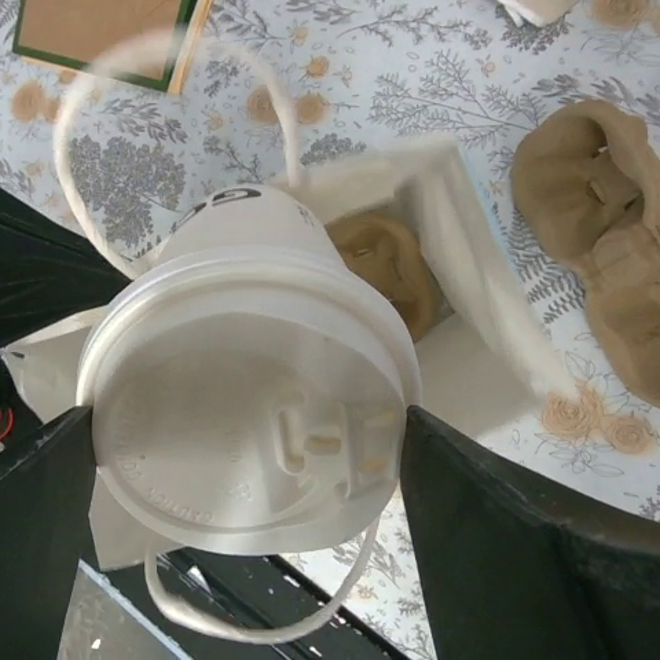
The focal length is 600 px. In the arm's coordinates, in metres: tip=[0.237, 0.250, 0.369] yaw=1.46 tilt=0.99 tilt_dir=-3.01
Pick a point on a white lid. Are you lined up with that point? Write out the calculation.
White lid: at (250, 367)
Going straight down, the gripper lands at: (247, 409)
Gap right in the image ≈ 0.007 m
Gap up in the image ≈ 0.010 m
Image right, in the arm's axes = (cos(yaw), sin(yaw)) = (cos(1.46), sin(1.46)) = (0.111, 0.994)
Image up, in the arm's axes = (-sin(yaw), cos(yaw)) = (-0.994, 0.111)
Move = gap right × image right + gap up × image up = 0.007 × (0.111, 0.994) + 0.010 × (-0.994, 0.111) = (-0.009, 0.008) m
New position = tip + move = (0.237, 0.250) + (-0.009, 0.008) = (0.228, 0.258) m
Length of the move = √((-0.009)² + 0.008²) = 0.012 m
Lined up (within 0.02 m)? 0.012 < 0.02, so yes
